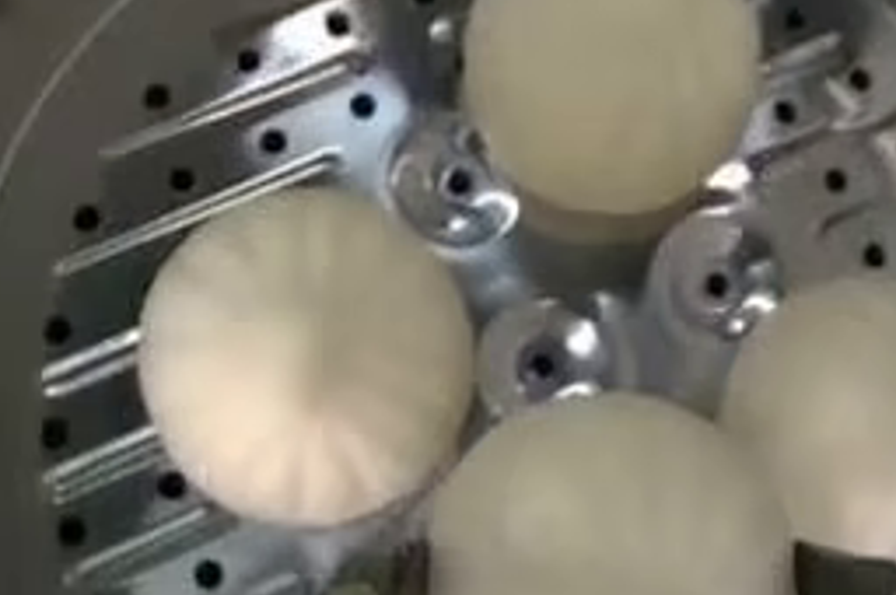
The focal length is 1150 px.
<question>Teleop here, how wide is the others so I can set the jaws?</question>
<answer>72 mm</answer>
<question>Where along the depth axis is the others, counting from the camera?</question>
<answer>241 mm</answer>
